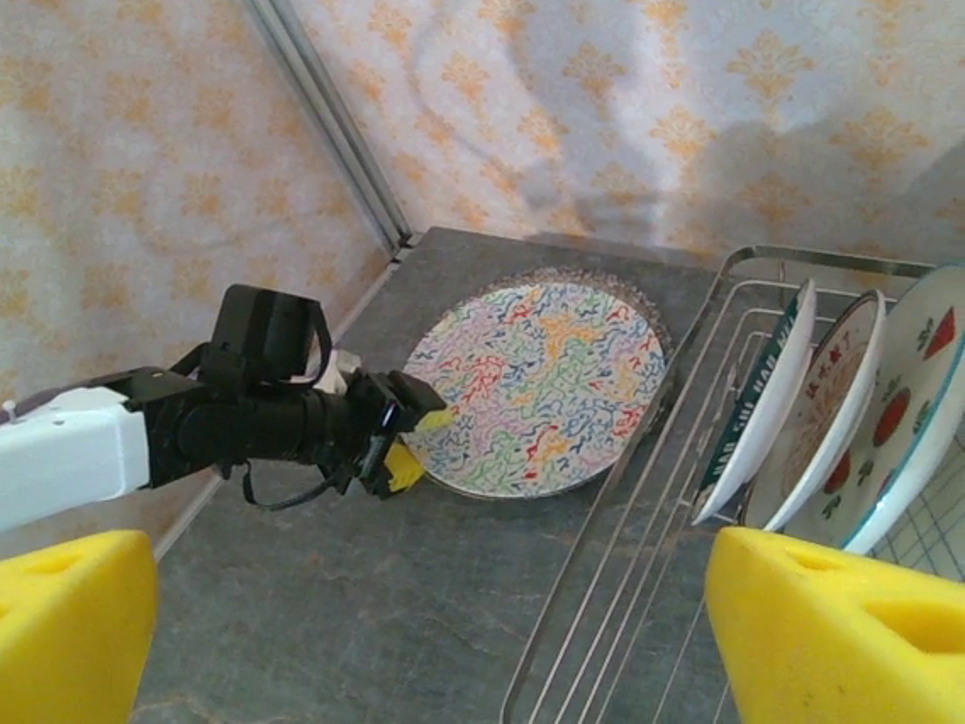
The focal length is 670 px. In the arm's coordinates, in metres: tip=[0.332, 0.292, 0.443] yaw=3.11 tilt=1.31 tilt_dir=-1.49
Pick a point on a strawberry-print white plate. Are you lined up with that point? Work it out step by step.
Strawberry-print white plate: pixel (916, 394)
Spot straight below the gripper: below the picture
Gap right in the picture ≈ 0.182 m
Gap up in the picture ≈ 0.201 m
Picture right, in the arm's axes = (cos(yaw), sin(yaw)) = (cos(3.11), sin(3.11)) = (-1.000, 0.032)
Picture up, in the arm's axes = (-sin(yaw), cos(yaw)) = (-0.032, -1.000)
Move = gap right × picture right + gap up × picture up = 0.182 × (-1.000, 0.032) + 0.201 × (-0.032, -1.000) = (-0.188, -0.195) m
Goal = tip + move = (0.332, 0.292) + (-0.188, -0.195) = (0.144, 0.097) m
Length of the move = √((-0.188)² + (-0.195)²) = 0.271 m
Lined up (within 0.02 m)? 0.271 ≥ 0.02, so no
